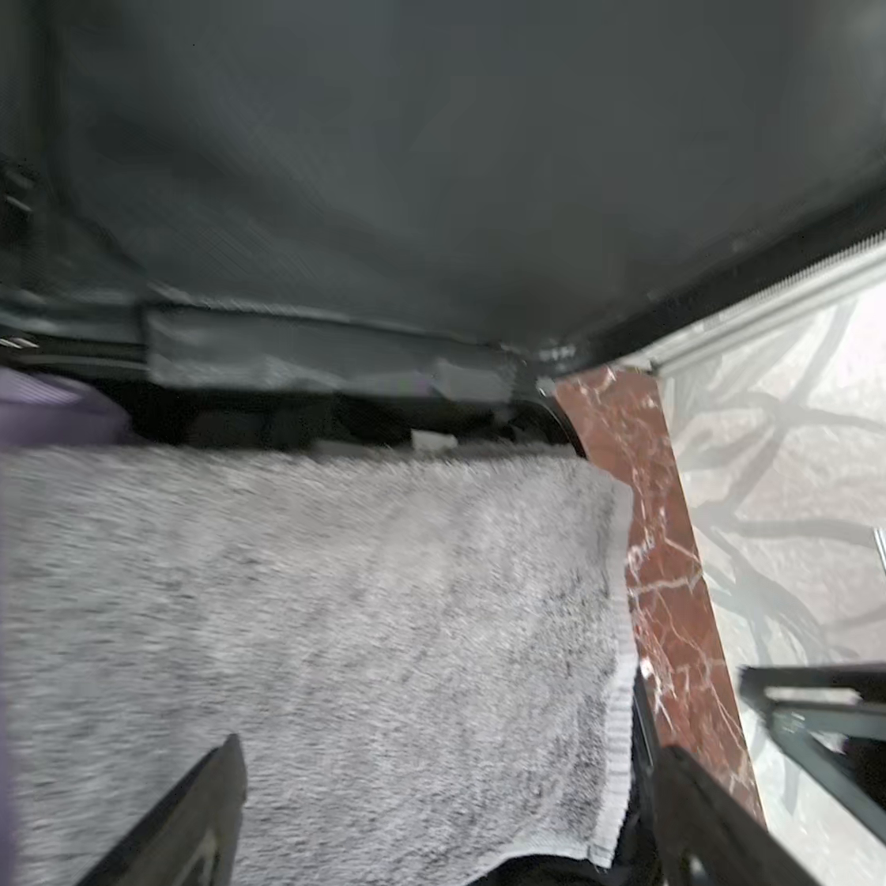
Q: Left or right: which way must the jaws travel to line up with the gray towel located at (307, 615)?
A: left
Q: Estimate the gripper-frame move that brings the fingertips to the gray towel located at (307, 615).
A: left by 5.9 cm, down by 6.7 cm, forward by 12.0 cm
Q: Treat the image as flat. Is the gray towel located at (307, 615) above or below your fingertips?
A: above
